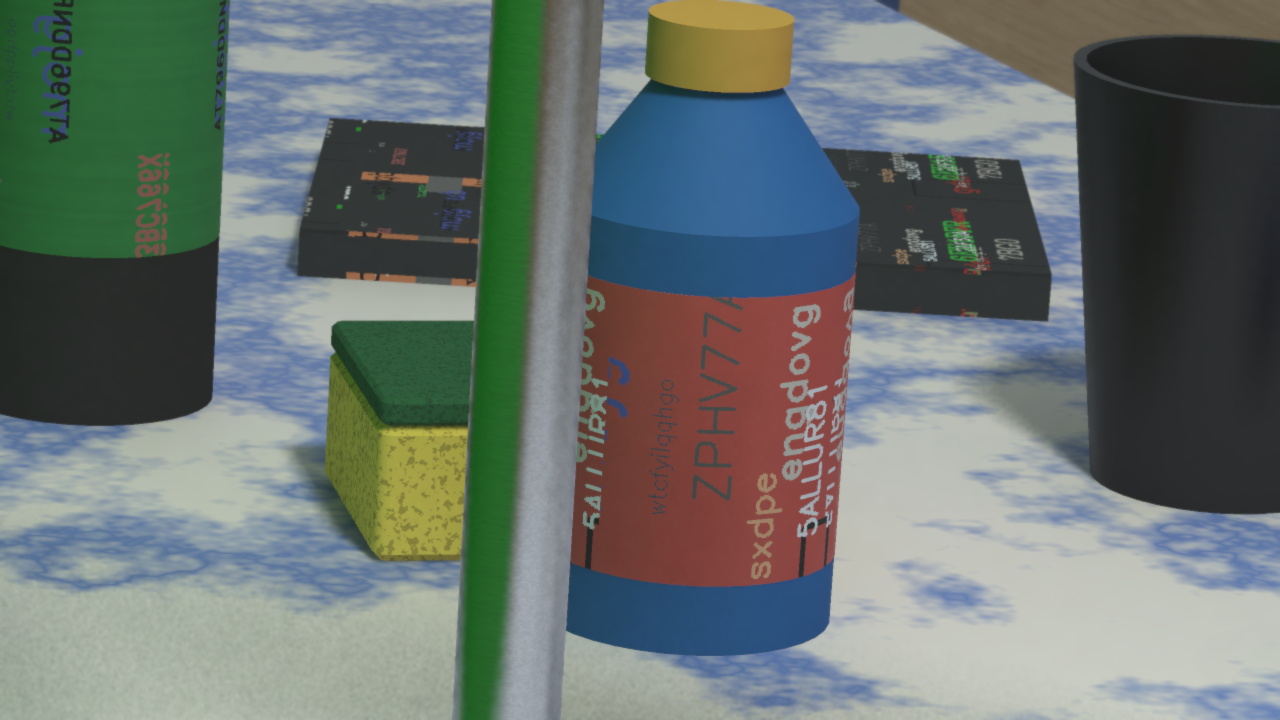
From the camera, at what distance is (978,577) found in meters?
1.189

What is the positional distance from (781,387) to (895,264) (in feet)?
0.976

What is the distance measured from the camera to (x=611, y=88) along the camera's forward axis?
165.2cm

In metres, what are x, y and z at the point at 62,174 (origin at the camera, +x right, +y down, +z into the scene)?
(-0.132, -0.042, 1.245)

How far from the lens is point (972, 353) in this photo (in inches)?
54.09

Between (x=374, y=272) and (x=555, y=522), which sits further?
(x=374, y=272)

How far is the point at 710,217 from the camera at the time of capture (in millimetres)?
1102

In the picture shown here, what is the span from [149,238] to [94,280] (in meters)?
0.016

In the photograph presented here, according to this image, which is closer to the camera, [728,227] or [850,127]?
[728,227]

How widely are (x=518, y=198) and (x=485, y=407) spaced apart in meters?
0.036

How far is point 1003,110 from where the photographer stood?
1657 mm

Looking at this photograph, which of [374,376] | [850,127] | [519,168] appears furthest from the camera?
[850,127]

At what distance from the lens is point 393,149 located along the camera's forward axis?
1.499 metres

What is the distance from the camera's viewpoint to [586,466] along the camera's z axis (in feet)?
3.682

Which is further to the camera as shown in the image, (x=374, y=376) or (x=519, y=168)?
(x=374, y=376)

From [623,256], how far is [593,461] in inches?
1.75

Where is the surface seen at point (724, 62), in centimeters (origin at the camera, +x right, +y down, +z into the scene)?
(1.7, -6.0, 110.8)

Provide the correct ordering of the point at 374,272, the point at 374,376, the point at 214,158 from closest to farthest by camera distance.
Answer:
1. the point at 374,376
2. the point at 214,158
3. the point at 374,272

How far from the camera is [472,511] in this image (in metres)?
0.887

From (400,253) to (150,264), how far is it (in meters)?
0.159

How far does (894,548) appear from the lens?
3.957 ft

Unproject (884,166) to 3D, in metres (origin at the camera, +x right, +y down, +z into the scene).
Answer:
(0.068, -0.054, 1.516)

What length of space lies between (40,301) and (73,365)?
0.054ft
